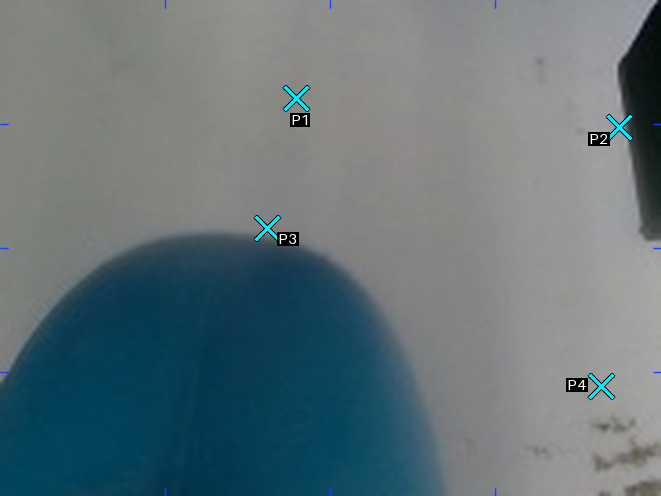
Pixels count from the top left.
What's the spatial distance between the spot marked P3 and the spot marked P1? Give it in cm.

5.2

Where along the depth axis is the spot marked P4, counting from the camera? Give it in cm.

26.5

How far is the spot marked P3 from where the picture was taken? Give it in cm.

27.6

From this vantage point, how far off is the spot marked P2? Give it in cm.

29.4

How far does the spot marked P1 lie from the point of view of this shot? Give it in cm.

29.2

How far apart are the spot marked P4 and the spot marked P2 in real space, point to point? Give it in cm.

9.8

